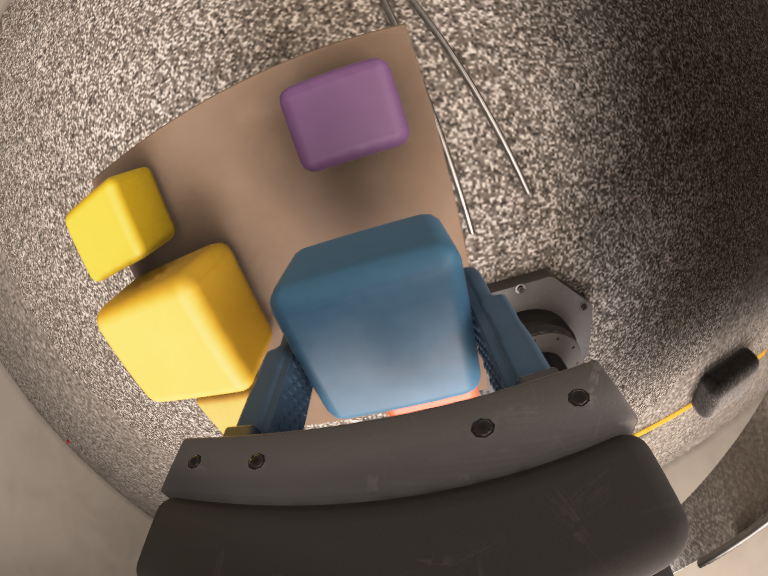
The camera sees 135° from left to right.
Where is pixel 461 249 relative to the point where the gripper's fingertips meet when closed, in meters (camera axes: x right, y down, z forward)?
(0.053, -0.036, 0.065)

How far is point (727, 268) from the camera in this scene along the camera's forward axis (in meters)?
0.752

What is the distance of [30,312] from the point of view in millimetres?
815

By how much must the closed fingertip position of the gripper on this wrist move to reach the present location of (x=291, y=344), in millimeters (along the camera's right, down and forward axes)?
(-35, 12, -39)

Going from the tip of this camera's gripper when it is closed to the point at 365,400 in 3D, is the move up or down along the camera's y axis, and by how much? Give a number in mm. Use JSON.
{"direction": "down", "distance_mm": 37}

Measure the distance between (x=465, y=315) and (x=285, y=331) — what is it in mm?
64

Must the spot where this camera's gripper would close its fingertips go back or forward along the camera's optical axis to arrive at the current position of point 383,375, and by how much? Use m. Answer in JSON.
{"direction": "back", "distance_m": 0.034}

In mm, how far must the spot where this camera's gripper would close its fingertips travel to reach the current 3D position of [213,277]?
109

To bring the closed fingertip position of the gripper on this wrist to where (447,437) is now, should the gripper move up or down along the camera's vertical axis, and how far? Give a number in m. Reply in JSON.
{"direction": "down", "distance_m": 0.020}

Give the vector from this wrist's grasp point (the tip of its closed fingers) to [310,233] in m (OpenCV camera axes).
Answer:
(-0.050, -0.046, 0.059)

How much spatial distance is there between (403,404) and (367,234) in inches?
2.81

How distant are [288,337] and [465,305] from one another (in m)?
0.064

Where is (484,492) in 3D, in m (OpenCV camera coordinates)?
(0.017, 0.034, 0.045)

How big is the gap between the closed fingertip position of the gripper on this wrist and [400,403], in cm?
4.7

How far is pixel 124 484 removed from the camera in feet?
4.932

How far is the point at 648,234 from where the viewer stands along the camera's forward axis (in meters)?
0.704

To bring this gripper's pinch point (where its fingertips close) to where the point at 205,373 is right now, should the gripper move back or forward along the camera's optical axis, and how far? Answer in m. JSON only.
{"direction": "forward", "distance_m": 0.027}

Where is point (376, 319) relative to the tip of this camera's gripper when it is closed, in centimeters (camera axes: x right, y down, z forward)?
(-0.3, 0.1, -4.6)

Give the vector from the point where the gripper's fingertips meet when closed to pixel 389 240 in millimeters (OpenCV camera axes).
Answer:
(1, -26, -38)

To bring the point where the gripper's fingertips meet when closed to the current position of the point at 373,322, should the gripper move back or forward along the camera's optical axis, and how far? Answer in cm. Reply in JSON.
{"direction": "back", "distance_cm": 4.5}
